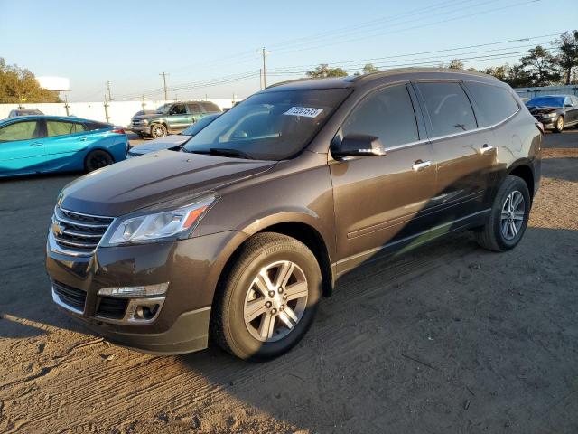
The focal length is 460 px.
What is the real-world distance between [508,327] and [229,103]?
1692 inches

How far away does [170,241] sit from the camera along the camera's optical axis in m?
2.52

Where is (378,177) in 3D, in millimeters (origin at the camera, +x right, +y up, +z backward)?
(667, 292, -3420)

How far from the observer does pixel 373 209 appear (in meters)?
3.43

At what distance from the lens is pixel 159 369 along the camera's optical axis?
9.71 ft

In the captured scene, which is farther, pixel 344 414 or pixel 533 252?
pixel 533 252

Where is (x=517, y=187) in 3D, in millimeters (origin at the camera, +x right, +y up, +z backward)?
(2396, 308, -4840)

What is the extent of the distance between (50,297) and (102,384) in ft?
5.00

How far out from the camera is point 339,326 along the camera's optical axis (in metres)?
3.42

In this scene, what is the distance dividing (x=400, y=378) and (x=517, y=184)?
118 inches

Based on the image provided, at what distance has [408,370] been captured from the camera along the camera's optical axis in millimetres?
2861

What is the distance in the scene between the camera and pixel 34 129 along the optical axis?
10305 millimetres

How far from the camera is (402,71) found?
395 centimetres

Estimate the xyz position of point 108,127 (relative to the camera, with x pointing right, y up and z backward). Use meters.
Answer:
(-4.43, 2.19, -11.33)

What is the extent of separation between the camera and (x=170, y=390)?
8.99 ft

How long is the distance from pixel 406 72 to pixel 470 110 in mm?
885

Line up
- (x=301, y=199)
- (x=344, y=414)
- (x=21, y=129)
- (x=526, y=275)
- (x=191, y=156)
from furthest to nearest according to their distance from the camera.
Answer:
1. (x=21, y=129)
2. (x=526, y=275)
3. (x=191, y=156)
4. (x=301, y=199)
5. (x=344, y=414)

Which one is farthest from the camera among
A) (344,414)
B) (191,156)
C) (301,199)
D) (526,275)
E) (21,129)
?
(21,129)

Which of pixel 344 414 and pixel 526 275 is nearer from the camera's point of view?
pixel 344 414

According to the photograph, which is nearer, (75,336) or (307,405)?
(307,405)

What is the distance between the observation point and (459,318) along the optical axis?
137 inches

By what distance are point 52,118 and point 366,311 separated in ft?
31.6

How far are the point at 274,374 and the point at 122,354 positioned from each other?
1069mm
